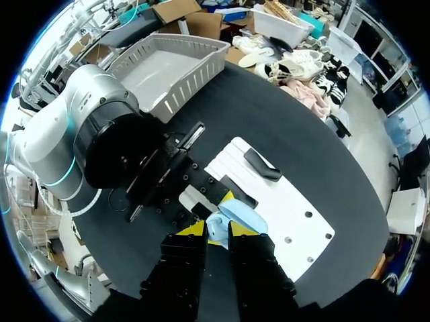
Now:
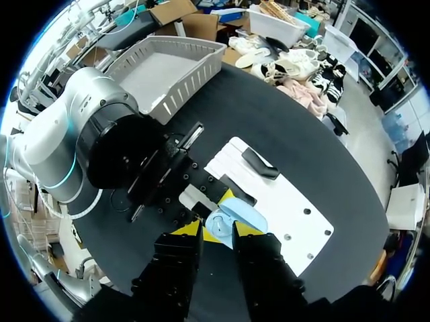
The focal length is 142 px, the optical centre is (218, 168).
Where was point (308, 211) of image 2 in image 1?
[310, 214]
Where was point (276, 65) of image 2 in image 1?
[280, 65]
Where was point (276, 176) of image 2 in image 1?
[278, 177]
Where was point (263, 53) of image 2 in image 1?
[266, 53]
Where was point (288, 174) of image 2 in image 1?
[290, 176]
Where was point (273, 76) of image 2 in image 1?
[277, 76]
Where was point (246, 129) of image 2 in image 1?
[249, 129]
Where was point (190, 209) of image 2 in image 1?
[189, 210]
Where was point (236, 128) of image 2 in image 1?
[238, 128]
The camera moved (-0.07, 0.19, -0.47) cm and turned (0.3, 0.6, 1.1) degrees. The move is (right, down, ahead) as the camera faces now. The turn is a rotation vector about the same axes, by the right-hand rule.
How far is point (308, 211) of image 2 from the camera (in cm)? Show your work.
Match in image 1: (310, 214)
Lens distortion: too large to triangulate
Depth by eye ≈ 21.5 cm
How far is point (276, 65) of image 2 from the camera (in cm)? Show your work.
Match in image 1: (280, 65)
Lens distortion: too large to triangulate
Depth by eye ≈ 46.6 cm
